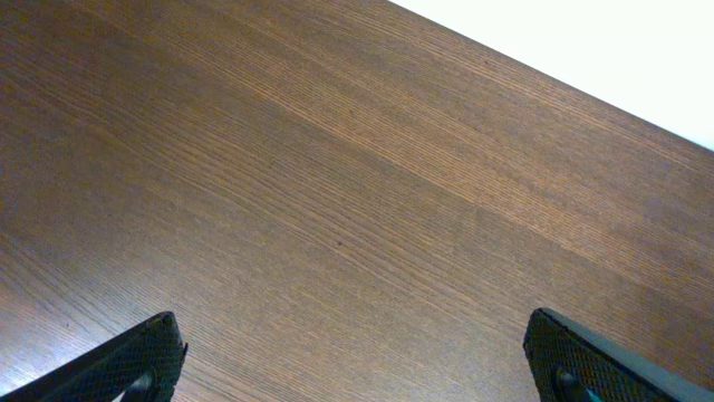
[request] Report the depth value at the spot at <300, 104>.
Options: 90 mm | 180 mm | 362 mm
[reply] 362 mm
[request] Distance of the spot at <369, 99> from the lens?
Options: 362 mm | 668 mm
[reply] 362 mm
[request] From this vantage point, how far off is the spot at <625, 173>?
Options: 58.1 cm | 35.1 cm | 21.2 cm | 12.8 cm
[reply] 35.1 cm
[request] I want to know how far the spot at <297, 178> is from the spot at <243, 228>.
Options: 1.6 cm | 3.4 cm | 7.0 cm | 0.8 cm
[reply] 7.0 cm
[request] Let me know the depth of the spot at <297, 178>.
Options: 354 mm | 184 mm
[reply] 354 mm
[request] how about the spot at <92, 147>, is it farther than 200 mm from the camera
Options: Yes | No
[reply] Yes
